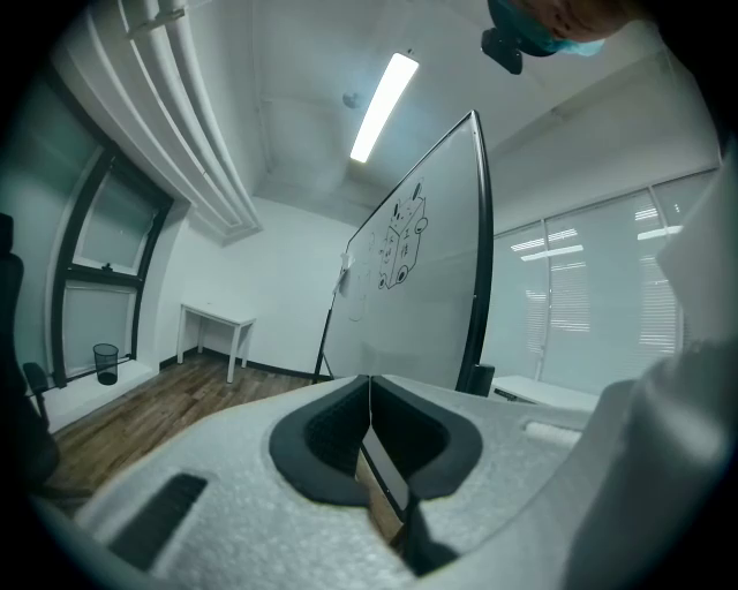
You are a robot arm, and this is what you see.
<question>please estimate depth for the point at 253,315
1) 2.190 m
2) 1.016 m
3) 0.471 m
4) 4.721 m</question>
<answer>1</answer>
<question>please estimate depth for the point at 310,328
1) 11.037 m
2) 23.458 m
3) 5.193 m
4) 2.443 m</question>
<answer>4</answer>
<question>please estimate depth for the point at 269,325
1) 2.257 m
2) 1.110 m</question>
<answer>1</answer>
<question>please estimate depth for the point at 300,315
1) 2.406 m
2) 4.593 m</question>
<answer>1</answer>
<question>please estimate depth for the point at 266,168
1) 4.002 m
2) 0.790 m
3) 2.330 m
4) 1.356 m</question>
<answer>3</answer>
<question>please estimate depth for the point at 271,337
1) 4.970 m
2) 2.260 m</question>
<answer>2</answer>
